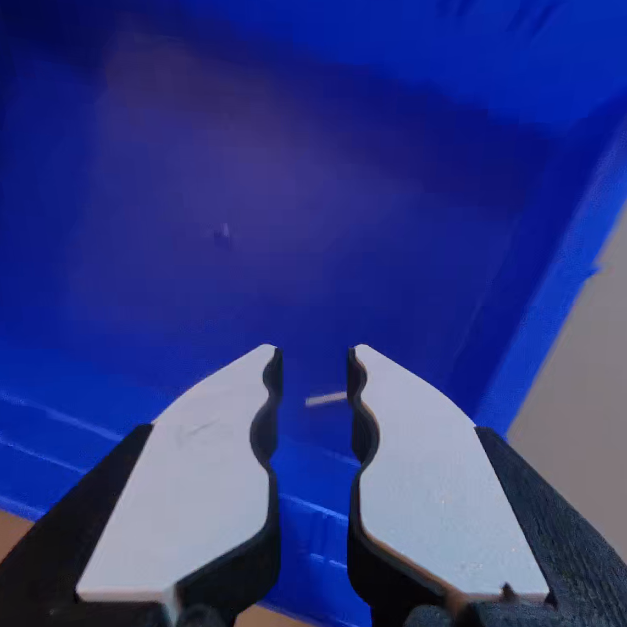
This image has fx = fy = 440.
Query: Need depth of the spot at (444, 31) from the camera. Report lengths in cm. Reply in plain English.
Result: Roughly 17 cm from the viewpoint.
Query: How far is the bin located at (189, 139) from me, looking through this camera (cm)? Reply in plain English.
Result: It's 23 cm away.
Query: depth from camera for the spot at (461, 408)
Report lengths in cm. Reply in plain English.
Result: Roughly 19 cm from the viewpoint.
